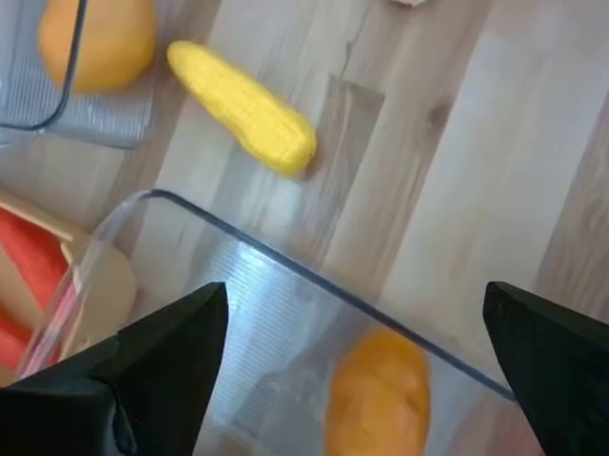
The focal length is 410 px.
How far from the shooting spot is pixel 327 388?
10.94 inches

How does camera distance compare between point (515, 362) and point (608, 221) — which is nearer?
point (515, 362)

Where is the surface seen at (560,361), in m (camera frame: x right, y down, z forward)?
(0.049, 0.025, 0.076)

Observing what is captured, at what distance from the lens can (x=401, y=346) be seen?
227mm

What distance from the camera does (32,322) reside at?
0.997 ft

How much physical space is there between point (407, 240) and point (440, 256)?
2.4 centimetres

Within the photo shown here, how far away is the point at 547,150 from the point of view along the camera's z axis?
261 millimetres

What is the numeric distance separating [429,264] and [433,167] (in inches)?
2.53

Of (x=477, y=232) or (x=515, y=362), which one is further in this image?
(x=477, y=232)

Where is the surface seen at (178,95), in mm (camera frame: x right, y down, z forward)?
(-90, -95, 296)

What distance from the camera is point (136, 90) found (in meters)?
0.298

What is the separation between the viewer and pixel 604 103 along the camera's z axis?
10.08 inches

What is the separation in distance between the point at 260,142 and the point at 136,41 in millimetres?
108

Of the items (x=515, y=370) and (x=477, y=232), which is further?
(x=477, y=232)

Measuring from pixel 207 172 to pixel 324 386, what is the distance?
16.9 cm

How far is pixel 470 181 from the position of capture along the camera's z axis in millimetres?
268

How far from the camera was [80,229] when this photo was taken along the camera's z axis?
300 mm
